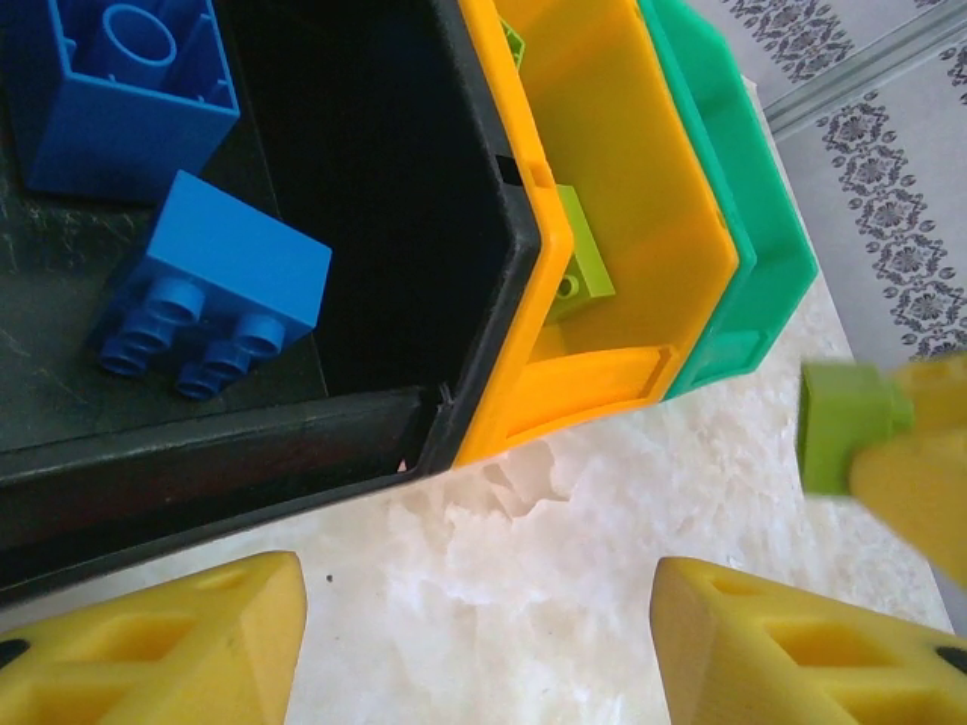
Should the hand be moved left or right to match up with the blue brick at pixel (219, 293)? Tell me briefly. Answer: For alignment with the blue brick at pixel (219, 293), the direction of travel is left.
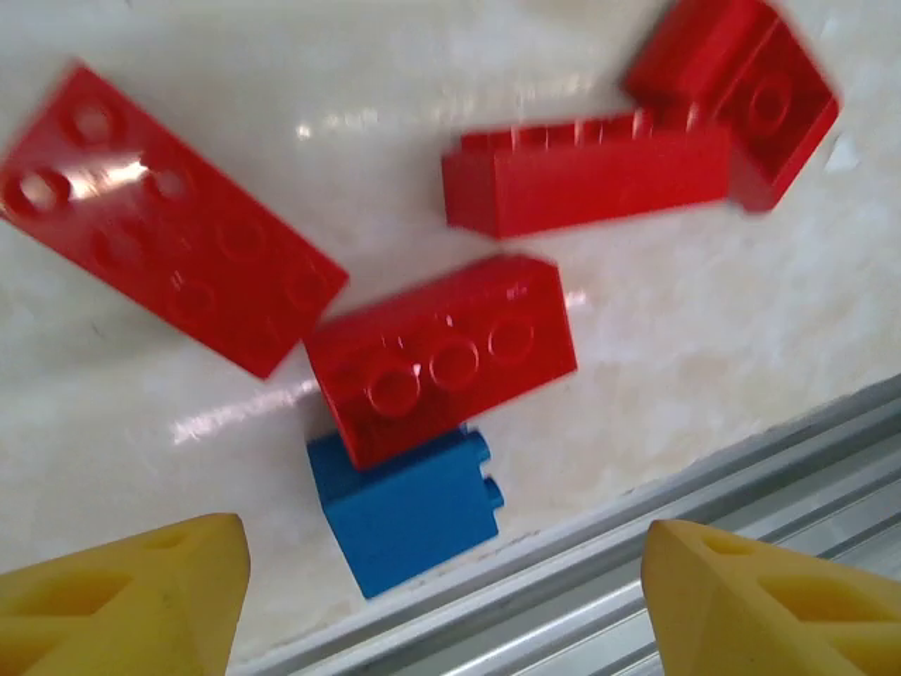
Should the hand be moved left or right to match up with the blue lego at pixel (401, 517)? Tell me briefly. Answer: For alignment with the blue lego at pixel (401, 517), the direction of travel is left.
